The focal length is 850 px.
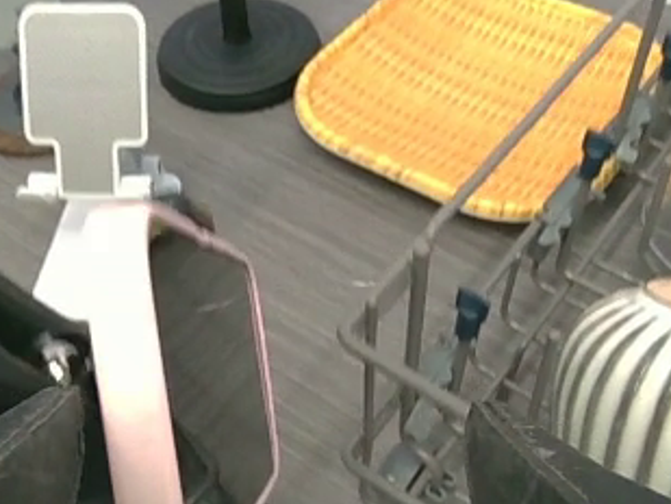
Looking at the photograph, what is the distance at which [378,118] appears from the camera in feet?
1.740

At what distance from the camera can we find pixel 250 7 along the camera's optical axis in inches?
23.80

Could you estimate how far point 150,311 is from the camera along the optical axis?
0.472ft

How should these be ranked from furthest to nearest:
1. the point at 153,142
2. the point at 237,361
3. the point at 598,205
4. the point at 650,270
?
the point at 153,142 > the point at 598,205 > the point at 650,270 > the point at 237,361

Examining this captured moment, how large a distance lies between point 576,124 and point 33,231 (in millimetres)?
326

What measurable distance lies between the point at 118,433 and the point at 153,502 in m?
0.014

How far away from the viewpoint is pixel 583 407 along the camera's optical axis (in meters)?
0.279

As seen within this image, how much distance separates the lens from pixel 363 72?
0.556 m

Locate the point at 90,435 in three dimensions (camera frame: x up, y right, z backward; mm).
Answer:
(-44, -59, -200)

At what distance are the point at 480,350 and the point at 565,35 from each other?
0.249 m

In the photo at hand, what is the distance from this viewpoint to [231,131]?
0.544 meters

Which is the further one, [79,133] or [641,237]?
[641,237]

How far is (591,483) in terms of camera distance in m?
0.102

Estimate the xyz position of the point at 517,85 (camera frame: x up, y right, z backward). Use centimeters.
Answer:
(10.4, 11.4, -55.4)

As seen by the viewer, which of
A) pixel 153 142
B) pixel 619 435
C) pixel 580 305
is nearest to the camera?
pixel 619 435

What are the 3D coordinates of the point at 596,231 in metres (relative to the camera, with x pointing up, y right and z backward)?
(0.011, 0.143, -0.480)

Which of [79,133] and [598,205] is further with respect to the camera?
[598,205]

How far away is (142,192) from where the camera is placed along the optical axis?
43.5 centimetres

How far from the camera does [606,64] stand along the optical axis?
554 millimetres

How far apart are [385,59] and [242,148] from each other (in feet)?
0.371

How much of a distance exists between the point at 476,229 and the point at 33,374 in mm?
327

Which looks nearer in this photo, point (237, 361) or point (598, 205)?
point (237, 361)

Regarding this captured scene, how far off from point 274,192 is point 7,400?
0.336 meters
